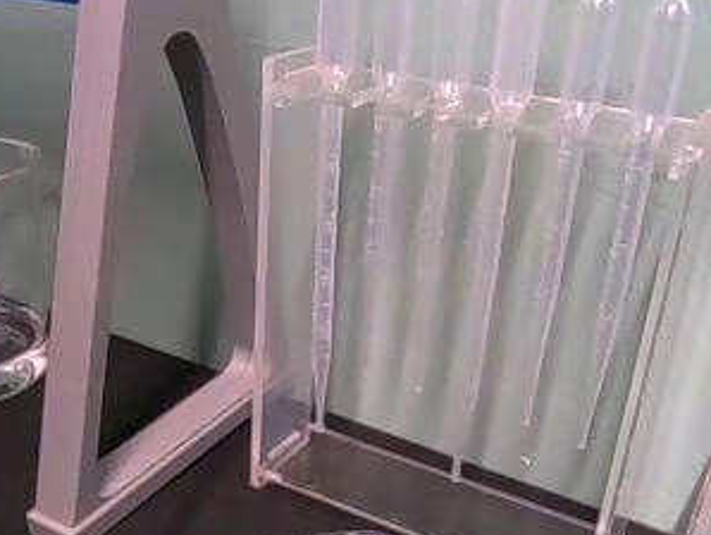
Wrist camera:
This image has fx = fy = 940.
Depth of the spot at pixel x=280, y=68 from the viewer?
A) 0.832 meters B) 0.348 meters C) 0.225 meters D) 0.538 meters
B
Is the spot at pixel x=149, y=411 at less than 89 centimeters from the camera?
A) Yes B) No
A
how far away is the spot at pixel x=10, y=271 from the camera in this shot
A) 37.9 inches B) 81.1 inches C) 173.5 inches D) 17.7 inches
D
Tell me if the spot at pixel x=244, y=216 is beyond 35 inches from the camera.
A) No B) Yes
A
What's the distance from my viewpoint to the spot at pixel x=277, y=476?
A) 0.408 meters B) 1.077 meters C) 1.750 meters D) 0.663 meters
A
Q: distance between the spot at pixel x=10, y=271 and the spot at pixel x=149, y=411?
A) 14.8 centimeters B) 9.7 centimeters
B
